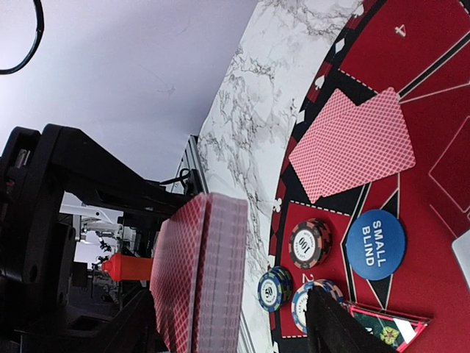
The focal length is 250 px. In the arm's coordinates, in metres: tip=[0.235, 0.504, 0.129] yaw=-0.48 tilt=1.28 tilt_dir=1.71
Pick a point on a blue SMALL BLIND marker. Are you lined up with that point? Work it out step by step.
Blue SMALL BLIND marker: at (376, 243)
Where the gripper would land if lowered straight down: (231, 303)
Error right in the picture: about 0.005 m
Error up in the picture: about 0.027 m
Picture right, in the arm's axes = (cos(yaw), sin(yaw)) = (cos(-0.48), sin(-0.48)) = (0.887, -0.462)
Picture up, in the arm's axes = (-sin(yaw), cos(yaw)) = (0.462, 0.887)
Move = error right * picture right + error up * picture up = 0.005 * (0.887, -0.462) + 0.027 * (0.462, 0.887) = (0.017, 0.022) m
Target = tip + move = (0.235, 0.504) + (0.017, 0.022) = (0.252, 0.526) m
Distance to move = sqrt(0.017^2 + 0.022^2) = 0.028 m
Lined up (within 0.02 m)? 0.028 >= 0.02, so no
